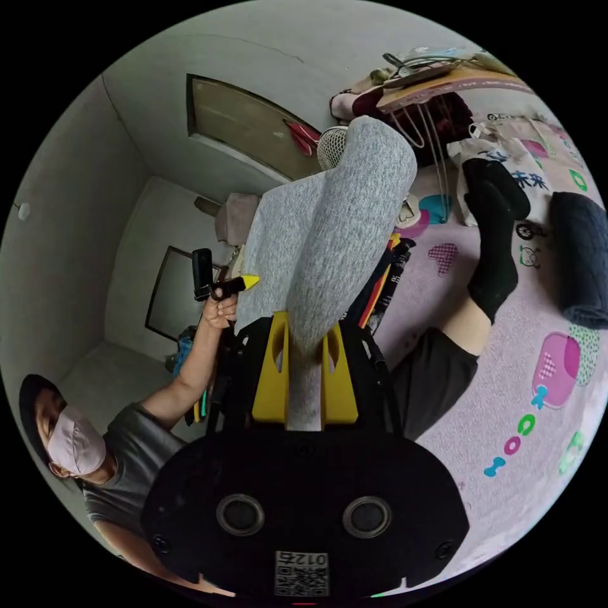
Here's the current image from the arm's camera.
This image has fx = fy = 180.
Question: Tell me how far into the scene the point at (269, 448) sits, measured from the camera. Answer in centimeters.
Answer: About 4 centimeters.

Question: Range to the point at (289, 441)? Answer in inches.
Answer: Maybe 2 inches.

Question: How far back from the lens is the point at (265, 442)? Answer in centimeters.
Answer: The camera is 5 centimeters from the point at (265, 442).

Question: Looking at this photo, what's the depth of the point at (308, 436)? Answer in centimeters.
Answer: That's 5 centimeters.

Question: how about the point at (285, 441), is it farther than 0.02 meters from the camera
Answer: yes

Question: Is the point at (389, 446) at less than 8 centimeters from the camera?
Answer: yes

